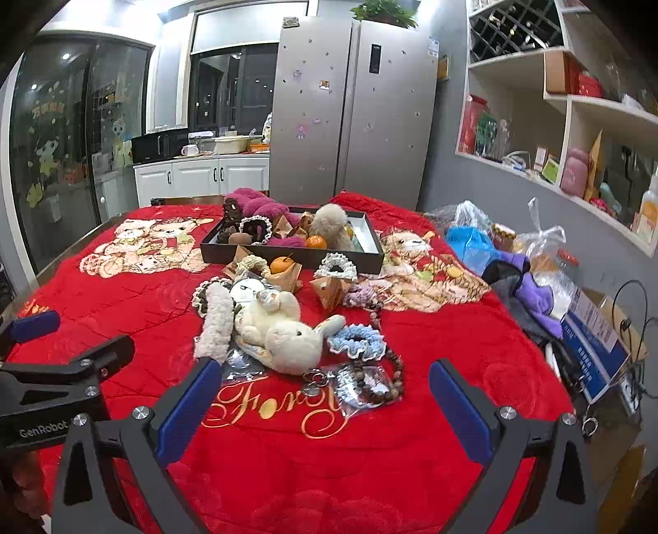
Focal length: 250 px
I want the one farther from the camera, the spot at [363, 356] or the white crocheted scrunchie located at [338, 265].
The white crocheted scrunchie located at [338, 265] is more distant.
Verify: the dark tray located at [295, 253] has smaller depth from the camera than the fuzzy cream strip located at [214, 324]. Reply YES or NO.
NO
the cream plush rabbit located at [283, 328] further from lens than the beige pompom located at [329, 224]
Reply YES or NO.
NO
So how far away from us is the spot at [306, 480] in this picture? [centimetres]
Close to 15.7 cm.
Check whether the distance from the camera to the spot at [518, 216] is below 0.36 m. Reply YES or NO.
NO
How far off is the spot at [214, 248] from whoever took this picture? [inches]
I'd say 15.5 in.
